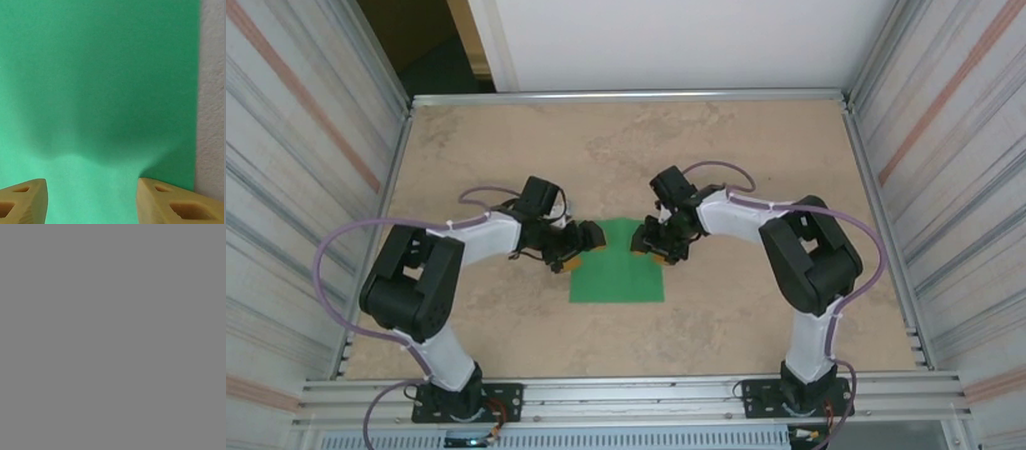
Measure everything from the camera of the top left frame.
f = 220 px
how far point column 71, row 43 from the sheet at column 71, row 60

About 0.6 centimetres.

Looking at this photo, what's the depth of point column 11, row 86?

About 10.1 centimetres.

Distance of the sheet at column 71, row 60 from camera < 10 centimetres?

Yes.

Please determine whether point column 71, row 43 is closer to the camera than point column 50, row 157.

Yes.

